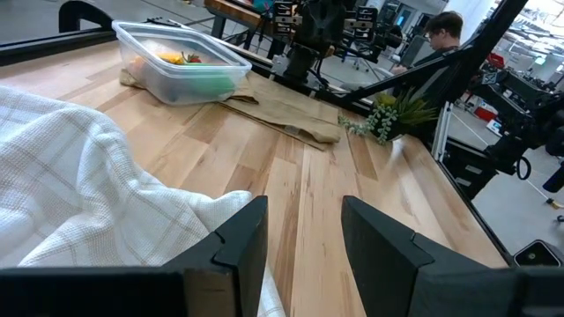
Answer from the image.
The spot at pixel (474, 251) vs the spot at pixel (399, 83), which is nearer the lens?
the spot at pixel (474, 251)

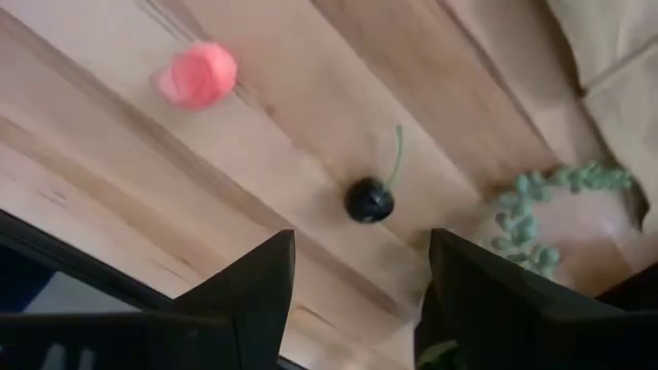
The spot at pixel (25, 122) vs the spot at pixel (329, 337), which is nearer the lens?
the spot at pixel (25, 122)

